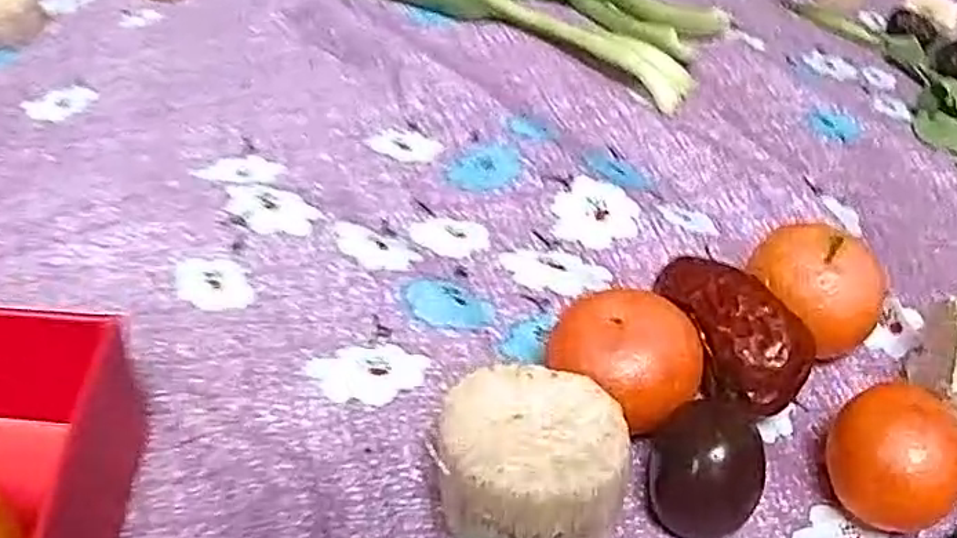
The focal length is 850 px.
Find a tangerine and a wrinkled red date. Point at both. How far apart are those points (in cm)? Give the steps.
Tangerine: pixel (636, 345), depth ≈ 17.1 cm
Wrinkled red date: pixel (759, 345), depth ≈ 17.7 cm
Offset in the image plane ≈ 2.8 cm
Depth offset = 17.7 − 17.1 = 0.6 cm
Total distance = √(offset in the image plane² + depth offset²) = √(2.8² + 0.6²) = 2.9 cm
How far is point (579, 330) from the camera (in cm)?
17.4
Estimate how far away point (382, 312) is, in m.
0.203
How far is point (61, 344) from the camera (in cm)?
15.2
